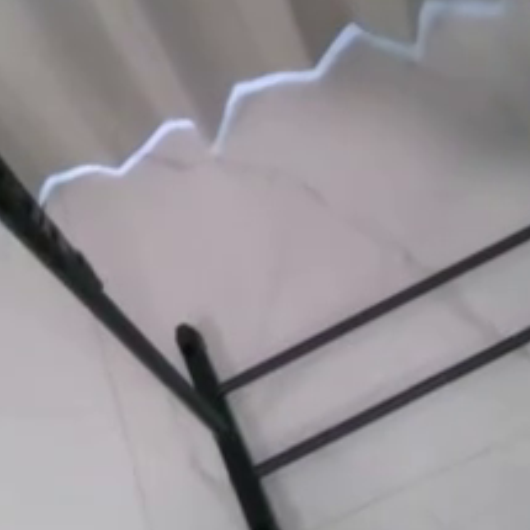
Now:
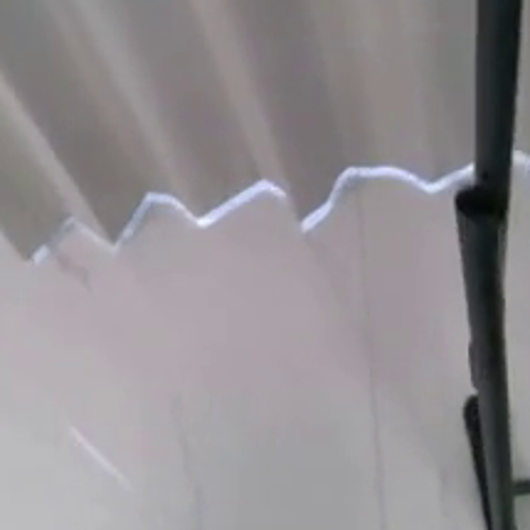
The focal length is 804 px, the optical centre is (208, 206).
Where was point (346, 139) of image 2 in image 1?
[30, 148]
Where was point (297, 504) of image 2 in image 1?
[59, 471]
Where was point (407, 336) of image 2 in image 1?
[123, 297]
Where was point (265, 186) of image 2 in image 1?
out of view
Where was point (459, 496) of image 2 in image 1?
[187, 412]
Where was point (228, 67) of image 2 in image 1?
out of view
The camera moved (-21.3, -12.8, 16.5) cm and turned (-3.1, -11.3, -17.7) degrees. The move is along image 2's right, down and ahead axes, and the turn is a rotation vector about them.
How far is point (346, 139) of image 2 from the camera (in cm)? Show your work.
Same point in image 1: (30, 148)
Lens distortion: small
Corrected for the turn = (30, 148) rotated by (3.1, 11.3, 17.7) degrees = (220, 80)
Disparity in x = 220 - 346 = -126 px
Pixels from centre = 220 - 208 = 12 px
Depth = (focal length * move right - pixels from centre * move ahead) / disparity = (804 * (-21.3) - 12 * 16.5) / (-126) = (-17125.2 - 198) / (-126) = -17323.2 / (-126) = 137.5 cm
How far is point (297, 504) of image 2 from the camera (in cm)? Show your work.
Same point in image 1: (59, 471)
Lens distortion: small
Corrected for the turn = (59, 471) rotated by (3.1, 11.3, 17.7) degrees = (154, 387)
Disparity in x = 154 - 297 = -143 px
Pixels from centre = 154 - 208 = -54 px
Depth = (focal length * move right - pixels from centre * move ahead) / disparity = (804 * (-21.3) - (-54) * 16.5) / (-143) = (-17125.2 - (-891)) / (-143) = -16234.2 / (-143) = 113.5 cm
